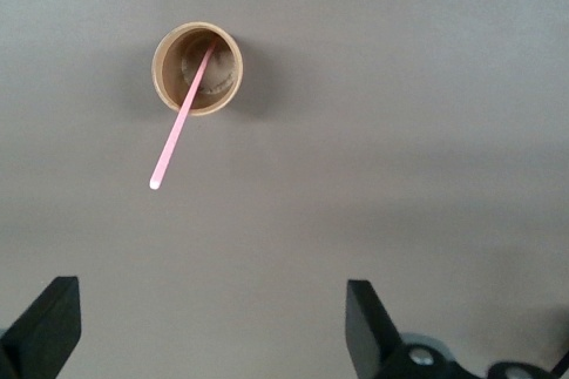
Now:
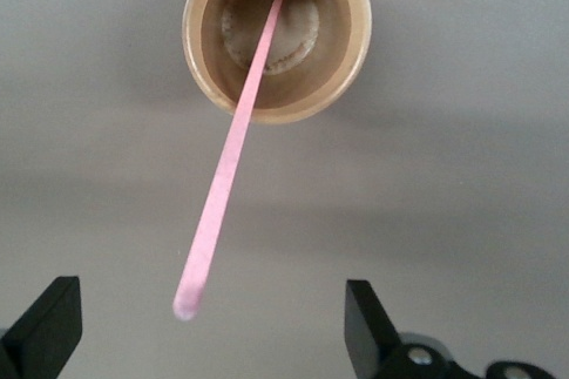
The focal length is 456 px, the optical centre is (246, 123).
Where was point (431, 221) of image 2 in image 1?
[325, 179]
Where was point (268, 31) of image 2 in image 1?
[203, 65]
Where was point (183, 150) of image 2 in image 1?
[165, 145]
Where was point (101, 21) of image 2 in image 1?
[110, 70]
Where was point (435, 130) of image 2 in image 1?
[319, 121]
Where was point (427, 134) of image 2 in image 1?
[315, 123]
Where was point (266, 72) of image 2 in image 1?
[210, 92]
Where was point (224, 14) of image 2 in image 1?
[182, 61]
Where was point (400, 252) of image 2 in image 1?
[308, 201]
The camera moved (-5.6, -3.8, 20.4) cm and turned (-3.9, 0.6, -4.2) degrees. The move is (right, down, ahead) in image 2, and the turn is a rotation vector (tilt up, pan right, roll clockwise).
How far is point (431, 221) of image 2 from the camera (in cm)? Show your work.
Match in image 1: (325, 179)
Lens distortion: small
Corrected for the turn = (325, 179) rotated by (3.9, -0.6, 4.2) degrees = (316, 153)
Shift in x = 316 - 431 = -115 px
Pixels from centre = 316 - 246 = 70 px
Depth = (focal length * move right - pixels from centre * move ahead) / shift = (456 * (-5.6) - 70 * 20.4) / (-115) = (-2553.6 - 1428) / (-115) = -3981.6 / (-115) = 34.6 cm
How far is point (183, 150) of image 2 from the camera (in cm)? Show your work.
Match in image 1: (165, 145)
Lens distortion: small
Corrected for the turn = (165, 145) rotated by (3.9, -0.6, 4.2) degrees = (160, 108)
Shift in y = 108 - 150 = -42 px
Pixels from centre = 108 - 123 = -15 px
Depth = (focal length * move down - pixels from centre * move ahead) / shift = (456 * (-3.8) - (-15) * 20.4) / (-42) = (-1732.8 - (-306)) / (-42) = -1426.8 / (-42) = 34.0 cm
